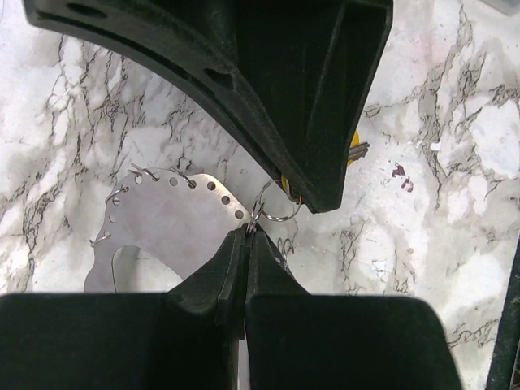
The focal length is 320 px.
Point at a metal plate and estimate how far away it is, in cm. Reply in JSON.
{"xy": [177, 223], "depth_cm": 16.4}
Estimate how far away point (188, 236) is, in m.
0.165
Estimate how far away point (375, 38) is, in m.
0.109
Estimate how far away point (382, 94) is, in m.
0.227
